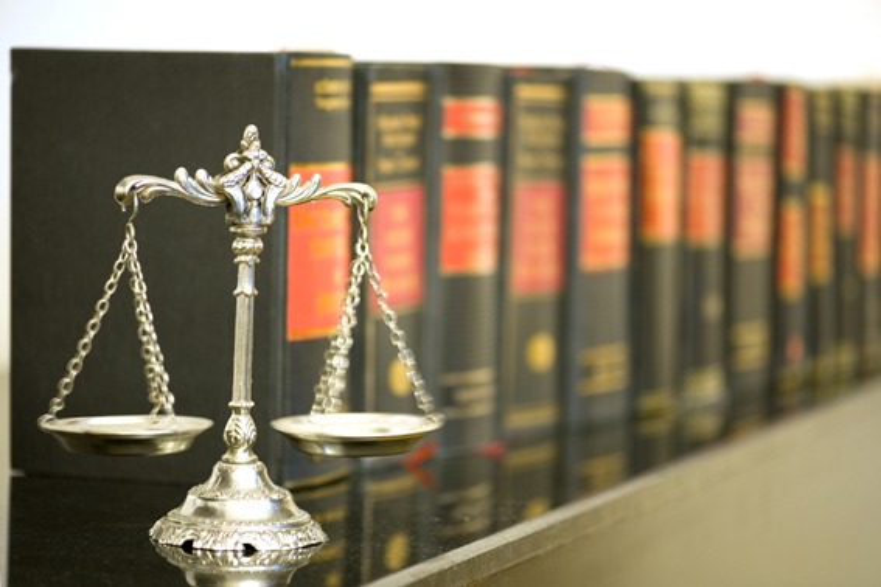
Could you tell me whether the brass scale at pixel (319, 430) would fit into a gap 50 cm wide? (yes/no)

Yes

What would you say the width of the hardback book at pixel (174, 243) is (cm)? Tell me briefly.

roughly 20.3 cm

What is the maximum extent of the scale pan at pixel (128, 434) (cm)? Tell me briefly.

8.7 cm end to end.

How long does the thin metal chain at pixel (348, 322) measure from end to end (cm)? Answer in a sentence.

I'd guess 10.7 cm.

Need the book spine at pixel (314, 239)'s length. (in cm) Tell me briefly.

Roughly 26.3 cm.

